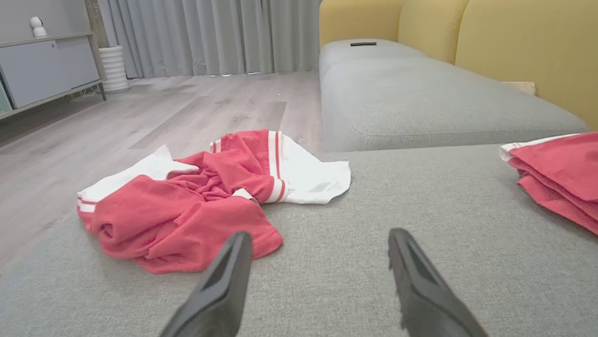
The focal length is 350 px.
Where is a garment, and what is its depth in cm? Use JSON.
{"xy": [162, 212], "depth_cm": 28.5}
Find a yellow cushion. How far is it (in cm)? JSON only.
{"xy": [435, 6], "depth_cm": 185.5}
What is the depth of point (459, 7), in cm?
158.9
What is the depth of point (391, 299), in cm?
25.4
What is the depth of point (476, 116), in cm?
75.2
